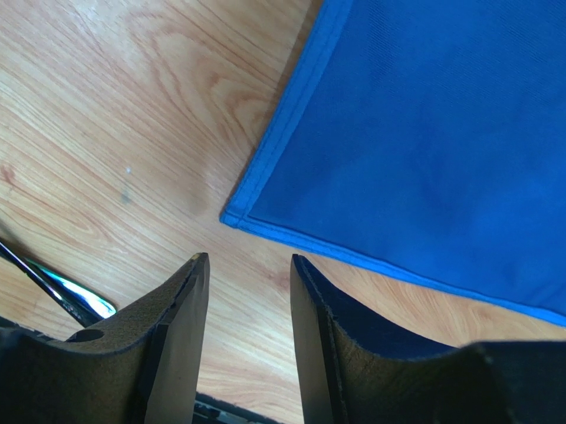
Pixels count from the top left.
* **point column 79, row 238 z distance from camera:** 163 mm
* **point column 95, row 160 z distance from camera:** 141 mm
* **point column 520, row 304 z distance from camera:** 235 mm
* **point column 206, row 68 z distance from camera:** 127 mm
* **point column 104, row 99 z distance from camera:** 128 mm
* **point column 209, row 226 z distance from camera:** 169 mm
